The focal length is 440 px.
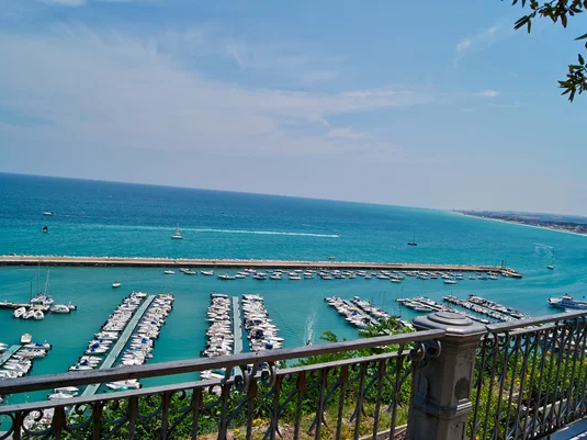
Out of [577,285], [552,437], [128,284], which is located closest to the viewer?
[552,437]

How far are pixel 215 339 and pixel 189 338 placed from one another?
8.04 ft

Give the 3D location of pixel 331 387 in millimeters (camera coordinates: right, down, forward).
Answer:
(217, 952, 2519)

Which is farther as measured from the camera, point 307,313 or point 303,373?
point 307,313

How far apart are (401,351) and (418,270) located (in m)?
64.3

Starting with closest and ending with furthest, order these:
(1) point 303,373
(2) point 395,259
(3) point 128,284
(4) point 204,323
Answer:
1. (1) point 303,373
2. (4) point 204,323
3. (3) point 128,284
4. (2) point 395,259

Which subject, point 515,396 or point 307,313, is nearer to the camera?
point 515,396

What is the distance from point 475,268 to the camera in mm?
68840

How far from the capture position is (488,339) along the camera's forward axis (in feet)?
10.7

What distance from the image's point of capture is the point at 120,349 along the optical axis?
26363mm

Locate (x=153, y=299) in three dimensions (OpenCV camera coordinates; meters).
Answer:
(-11.97, 6.74, 37.62)

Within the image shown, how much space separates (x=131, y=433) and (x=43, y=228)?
83.7 m

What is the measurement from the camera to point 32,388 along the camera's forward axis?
162 cm

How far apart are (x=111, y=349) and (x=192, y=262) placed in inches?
1131

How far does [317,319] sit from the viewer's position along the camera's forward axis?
118ft

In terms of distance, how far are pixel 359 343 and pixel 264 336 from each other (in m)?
28.5

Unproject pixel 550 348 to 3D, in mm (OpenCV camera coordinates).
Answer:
(2279, 1141, 3981)

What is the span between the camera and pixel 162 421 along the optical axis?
6.63ft

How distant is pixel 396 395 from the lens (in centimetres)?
289

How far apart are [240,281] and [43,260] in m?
22.4

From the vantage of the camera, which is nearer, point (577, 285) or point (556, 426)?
point (556, 426)

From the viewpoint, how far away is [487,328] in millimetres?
3094

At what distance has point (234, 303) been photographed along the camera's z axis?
38.3m
